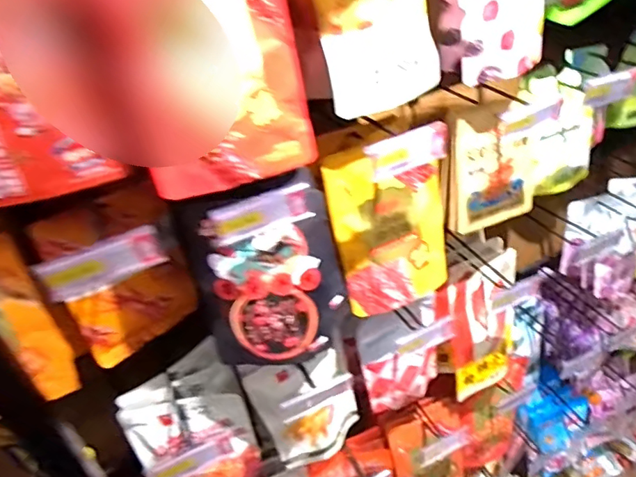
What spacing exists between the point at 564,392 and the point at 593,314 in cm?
32.2

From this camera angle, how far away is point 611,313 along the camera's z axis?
3.982 feet

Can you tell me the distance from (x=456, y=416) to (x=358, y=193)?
2.036ft

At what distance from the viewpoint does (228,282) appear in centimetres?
63.9

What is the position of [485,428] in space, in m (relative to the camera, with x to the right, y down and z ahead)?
(0.380, 0.429, 1.138)

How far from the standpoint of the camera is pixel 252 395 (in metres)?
0.828

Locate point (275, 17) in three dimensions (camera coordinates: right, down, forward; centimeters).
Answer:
(-3.9, -21.9, 51.8)

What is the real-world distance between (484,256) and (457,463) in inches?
19.44

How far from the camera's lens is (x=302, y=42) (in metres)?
0.622

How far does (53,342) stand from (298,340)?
299 mm

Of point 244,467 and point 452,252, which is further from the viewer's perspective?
point 452,252

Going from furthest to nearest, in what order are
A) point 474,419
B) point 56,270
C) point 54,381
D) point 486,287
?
point 474,419 → point 486,287 → point 54,381 → point 56,270

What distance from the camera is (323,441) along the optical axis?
0.928 metres

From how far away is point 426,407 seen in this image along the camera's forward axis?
1.046 metres

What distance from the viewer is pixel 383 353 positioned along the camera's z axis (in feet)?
2.934

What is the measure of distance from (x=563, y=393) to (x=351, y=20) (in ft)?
4.095

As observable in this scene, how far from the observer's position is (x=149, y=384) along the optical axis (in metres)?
0.817

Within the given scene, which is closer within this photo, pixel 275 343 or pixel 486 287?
pixel 275 343

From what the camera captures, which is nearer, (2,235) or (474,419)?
(2,235)

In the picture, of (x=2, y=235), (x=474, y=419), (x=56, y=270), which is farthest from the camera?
(x=474, y=419)

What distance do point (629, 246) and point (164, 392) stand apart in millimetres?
896

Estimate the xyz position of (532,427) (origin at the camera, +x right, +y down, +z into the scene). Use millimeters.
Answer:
(592, 519, 1368)

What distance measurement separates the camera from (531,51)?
0.654m
